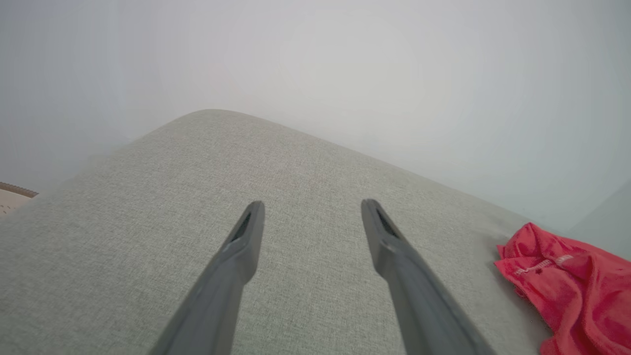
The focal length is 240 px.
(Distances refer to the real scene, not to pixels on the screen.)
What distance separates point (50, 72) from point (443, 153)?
3.019 ft

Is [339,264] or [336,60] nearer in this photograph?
[339,264]

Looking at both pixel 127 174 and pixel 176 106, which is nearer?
pixel 127 174

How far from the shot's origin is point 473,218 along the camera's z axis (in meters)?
0.374

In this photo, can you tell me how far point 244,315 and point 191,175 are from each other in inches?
6.89

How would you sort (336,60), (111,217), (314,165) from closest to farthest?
(111,217), (314,165), (336,60)

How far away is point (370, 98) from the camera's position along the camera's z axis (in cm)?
56.4

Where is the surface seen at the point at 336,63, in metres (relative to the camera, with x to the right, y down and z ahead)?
(0.050, -0.241, 0.535)

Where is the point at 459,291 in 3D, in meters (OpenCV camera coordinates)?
(0.149, 0.122, 0.247)

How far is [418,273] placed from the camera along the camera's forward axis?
67mm

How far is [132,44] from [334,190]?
648 mm

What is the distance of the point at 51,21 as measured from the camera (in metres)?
0.455

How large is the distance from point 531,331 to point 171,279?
0.343 m

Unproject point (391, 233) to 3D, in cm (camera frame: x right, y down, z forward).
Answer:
(2.7, 2.1, 8.4)

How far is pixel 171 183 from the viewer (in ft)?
0.890

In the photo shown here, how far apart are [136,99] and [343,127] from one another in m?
0.577

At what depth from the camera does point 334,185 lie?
13.34 inches

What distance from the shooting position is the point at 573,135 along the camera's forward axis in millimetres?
545

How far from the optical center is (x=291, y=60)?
0.546 metres

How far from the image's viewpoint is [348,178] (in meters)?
0.364

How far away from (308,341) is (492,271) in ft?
0.782

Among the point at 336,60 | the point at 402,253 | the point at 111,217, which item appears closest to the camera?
the point at 402,253

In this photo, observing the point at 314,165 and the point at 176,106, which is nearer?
the point at 314,165
